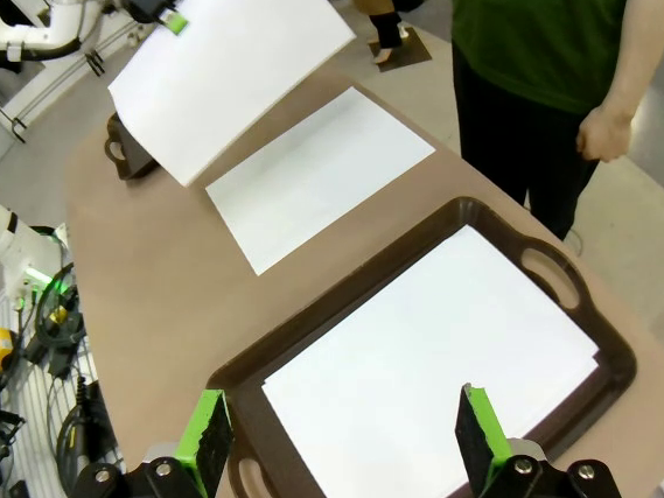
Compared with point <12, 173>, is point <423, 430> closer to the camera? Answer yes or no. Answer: yes
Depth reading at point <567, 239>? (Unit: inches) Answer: 51.7
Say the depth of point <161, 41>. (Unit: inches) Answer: 19.2
